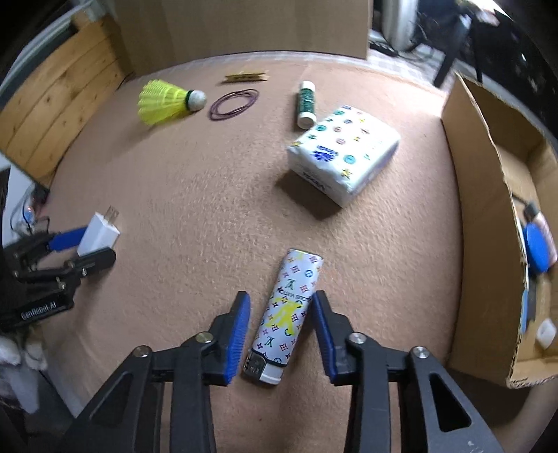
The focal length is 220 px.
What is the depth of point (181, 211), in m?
0.162
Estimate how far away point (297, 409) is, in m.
0.103
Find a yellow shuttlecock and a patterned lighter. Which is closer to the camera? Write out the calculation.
Yellow shuttlecock: at (167, 103), depth ~ 18.6 cm
Patterned lighter: at (286, 315), depth ~ 11.5 cm
Depths: 11.5 < 18.6
Answer: patterned lighter
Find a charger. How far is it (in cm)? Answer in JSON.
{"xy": [99, 233], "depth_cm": 14.5}
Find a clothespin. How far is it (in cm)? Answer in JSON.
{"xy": [246, 77], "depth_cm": 21.3}
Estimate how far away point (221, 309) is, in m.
0.132
